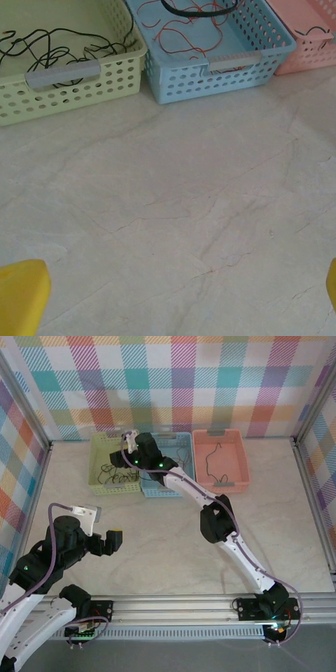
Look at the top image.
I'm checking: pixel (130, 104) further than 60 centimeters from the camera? no
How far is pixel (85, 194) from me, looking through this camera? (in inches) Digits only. 13.2
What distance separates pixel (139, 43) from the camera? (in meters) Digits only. 0.355
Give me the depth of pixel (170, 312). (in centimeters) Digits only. 28.4
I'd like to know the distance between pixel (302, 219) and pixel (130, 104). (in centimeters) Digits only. 28.2
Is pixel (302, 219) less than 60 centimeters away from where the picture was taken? yes
